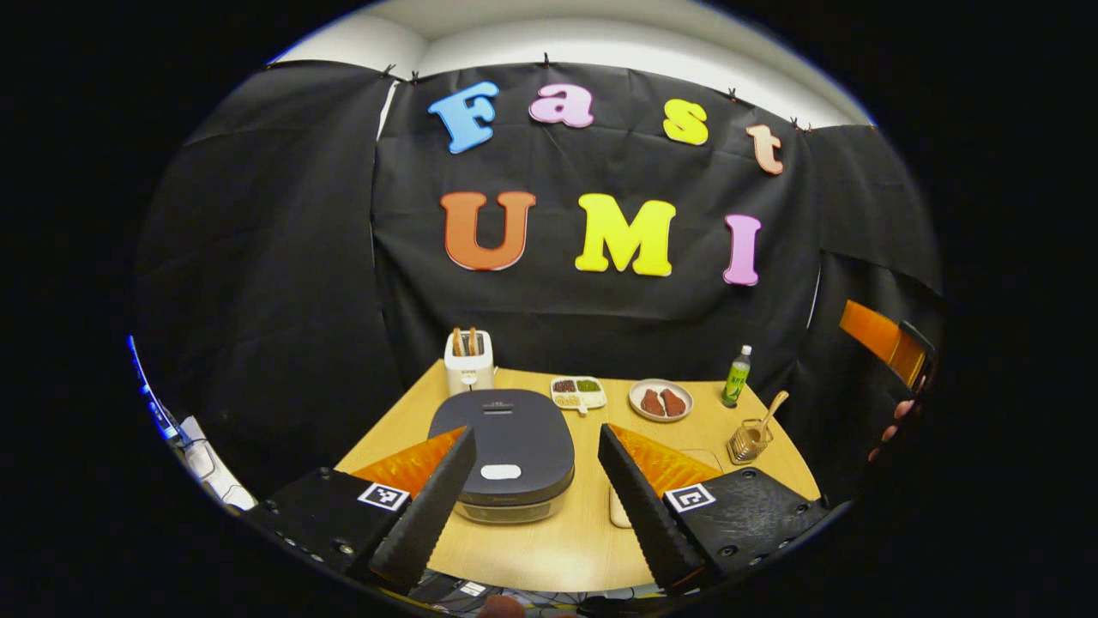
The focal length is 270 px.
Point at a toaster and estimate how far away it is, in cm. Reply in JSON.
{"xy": [468, 360], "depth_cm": 61.2}
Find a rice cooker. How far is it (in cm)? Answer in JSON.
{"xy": [506, 451], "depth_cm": 32.0}
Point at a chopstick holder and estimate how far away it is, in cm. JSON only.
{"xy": [750, 441], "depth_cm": 42.4}
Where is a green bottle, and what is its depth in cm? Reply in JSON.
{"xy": [735, 378], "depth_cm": 64.1}
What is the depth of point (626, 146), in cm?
72.3
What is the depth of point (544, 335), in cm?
93.4
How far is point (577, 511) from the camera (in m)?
0.362
